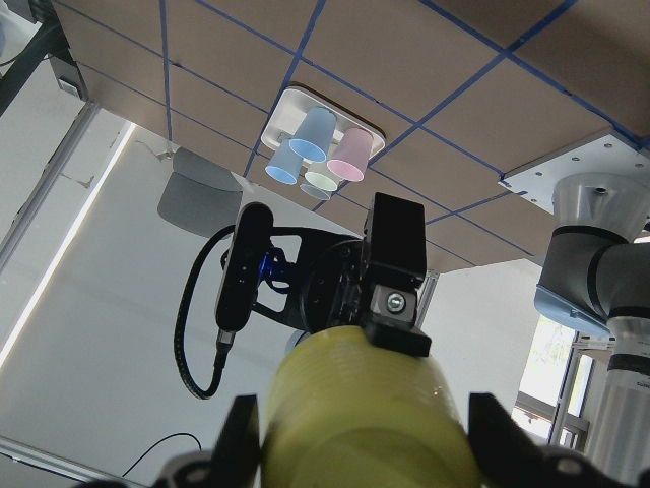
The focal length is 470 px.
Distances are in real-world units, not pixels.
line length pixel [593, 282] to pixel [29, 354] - 244 centimeters
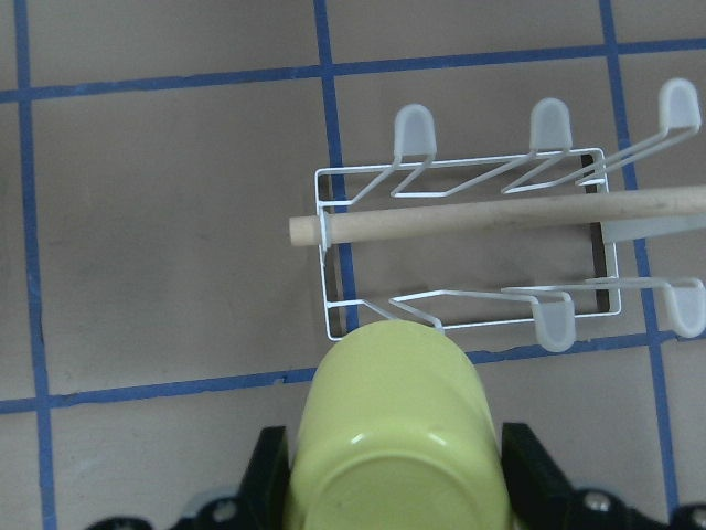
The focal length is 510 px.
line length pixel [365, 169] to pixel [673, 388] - 30 centimeters
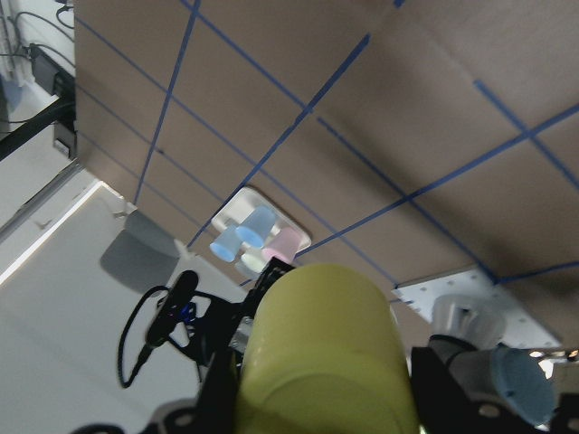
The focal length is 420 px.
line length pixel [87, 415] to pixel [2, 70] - 177 centimeters
